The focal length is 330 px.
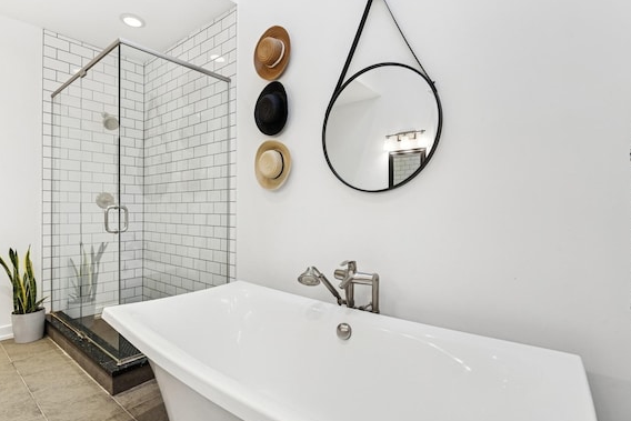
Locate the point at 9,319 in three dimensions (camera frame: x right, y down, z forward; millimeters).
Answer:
(-2460, 874, 2537)

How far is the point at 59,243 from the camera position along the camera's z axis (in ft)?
8.61

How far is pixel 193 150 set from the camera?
2.34 metres

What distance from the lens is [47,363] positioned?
6.93ft

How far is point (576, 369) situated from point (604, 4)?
1214 mm

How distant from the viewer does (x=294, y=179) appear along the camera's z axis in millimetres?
2037

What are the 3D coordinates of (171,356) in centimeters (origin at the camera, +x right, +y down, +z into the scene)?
(-46, 47, 103)

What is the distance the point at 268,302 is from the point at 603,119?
1582 mm

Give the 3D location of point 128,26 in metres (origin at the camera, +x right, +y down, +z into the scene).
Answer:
(-1.55, -1.52, 2.67)

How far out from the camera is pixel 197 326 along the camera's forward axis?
64.4 inches

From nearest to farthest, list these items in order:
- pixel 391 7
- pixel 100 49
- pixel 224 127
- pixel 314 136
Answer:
pixel 391 7
pixel 314 136
pixel 224 127
pixel 100 49

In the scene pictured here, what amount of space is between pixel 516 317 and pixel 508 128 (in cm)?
74

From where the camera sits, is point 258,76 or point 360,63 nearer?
point 360,63

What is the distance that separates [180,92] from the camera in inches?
89.6

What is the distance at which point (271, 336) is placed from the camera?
1664 millimetres

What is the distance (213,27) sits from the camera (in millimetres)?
2614

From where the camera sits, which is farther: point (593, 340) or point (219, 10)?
point (219, 10)

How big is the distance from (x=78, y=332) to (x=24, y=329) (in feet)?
1.79

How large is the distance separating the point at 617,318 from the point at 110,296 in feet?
7.98

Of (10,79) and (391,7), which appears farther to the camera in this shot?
(10,79)

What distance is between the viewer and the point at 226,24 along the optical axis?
252 cm

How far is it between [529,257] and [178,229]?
2.07 meters

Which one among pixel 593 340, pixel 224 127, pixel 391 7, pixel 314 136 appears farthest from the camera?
pixel 224 127
